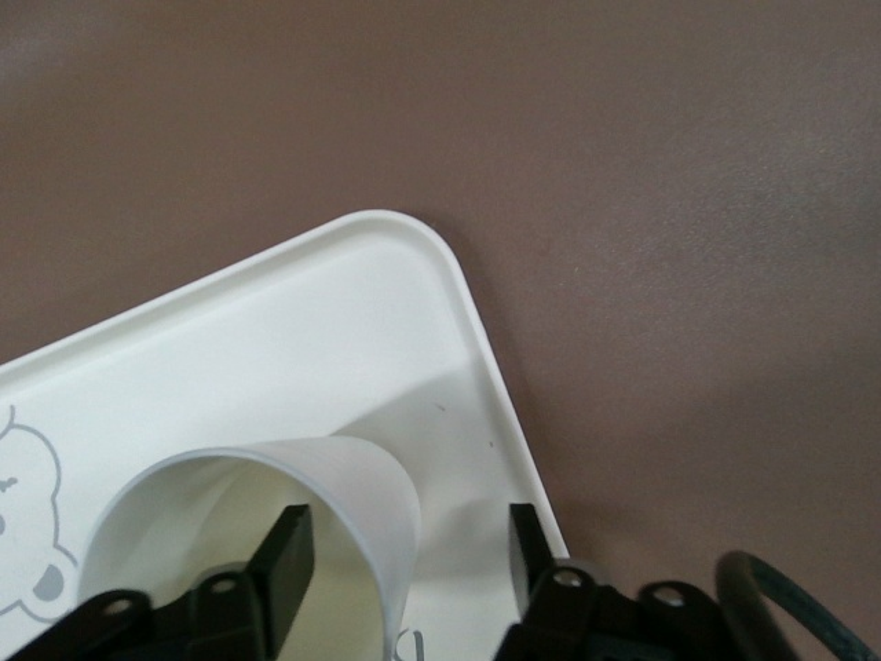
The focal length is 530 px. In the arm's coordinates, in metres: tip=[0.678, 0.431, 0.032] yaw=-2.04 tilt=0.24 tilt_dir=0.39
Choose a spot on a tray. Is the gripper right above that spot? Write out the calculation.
Tray: pixel (340, 331)
Where the gripper would land: (408, 526)
Gap right in the image ≈ -0.033 m
Gap up in the image ≈ 0.062 m
Image right, in the arm's axes = (cos(yaw), sin(yaw)) = (cos(-2.04), sin(-2.04)) = (-0.452, -0.892)
Image up, in the arm's axes = (-sin(yaw), cos(yaw)) = (0.892, -0.452)
Move = gap right · image right + gap up · image up = -0.033 · (-0.452, -0.892) + 0.062 · (0.892, -0.452) = (0.070, 0.001) m
New position = tip + move = (0.678, 0.431) + (0.070, 0.001) = (0.748, 0.432) m
Length of the move = √(0.070² + 0.001²) = 0.070 m
Lined up (within 0.02 m)? 0.070 ≥ 0.02, so no
